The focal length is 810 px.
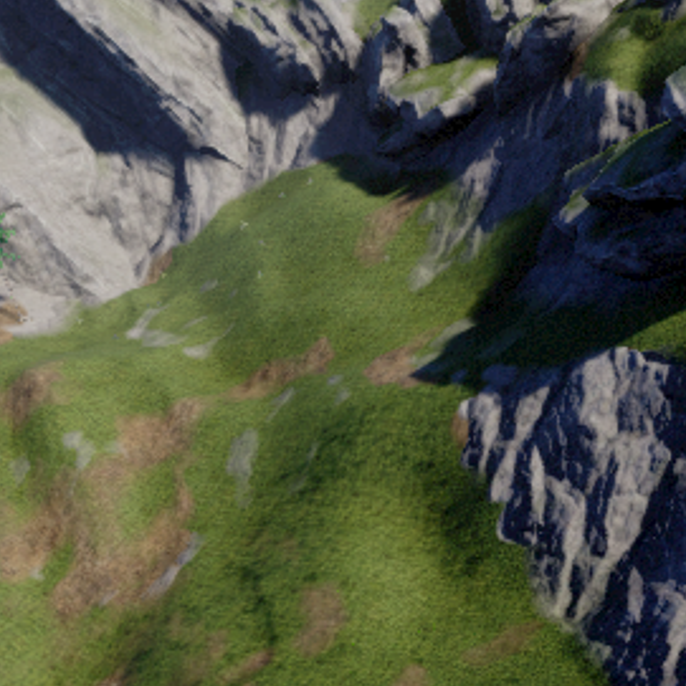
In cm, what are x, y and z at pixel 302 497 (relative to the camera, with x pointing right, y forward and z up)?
(-232, 4469, -863)

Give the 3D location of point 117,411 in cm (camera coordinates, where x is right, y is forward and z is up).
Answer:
(-1601, 5589, -479)

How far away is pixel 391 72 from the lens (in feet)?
233

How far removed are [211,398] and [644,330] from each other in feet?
92.8

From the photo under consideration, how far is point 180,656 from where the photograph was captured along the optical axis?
37253mm

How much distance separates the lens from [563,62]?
59201 mm

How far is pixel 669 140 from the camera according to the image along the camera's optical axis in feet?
133

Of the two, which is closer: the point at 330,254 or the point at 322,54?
the point at 330,254

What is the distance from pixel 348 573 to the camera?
1489 inches

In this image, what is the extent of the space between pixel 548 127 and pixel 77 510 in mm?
37527

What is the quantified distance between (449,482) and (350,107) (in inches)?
1795

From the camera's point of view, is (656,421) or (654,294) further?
(654,294)

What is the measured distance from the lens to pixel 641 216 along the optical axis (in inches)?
1647

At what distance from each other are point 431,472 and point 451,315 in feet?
47.2

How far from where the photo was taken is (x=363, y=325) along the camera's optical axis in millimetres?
56210

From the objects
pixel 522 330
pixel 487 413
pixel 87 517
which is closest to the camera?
pixel 487 413

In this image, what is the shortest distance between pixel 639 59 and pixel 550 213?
8.79 m

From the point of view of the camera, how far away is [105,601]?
4367 cm

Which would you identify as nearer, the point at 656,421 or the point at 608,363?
the point at 656,421

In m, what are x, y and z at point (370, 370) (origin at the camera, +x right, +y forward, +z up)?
(1.33, 50.16, -1.95)

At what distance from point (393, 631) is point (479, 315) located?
2320 centimetres

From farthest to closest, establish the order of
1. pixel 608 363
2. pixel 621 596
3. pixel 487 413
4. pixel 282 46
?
1. pixel 282 46
2. pixel 487 413
3. pixel 608 363
4. pixel 621 596

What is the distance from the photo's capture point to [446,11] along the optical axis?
7591cm
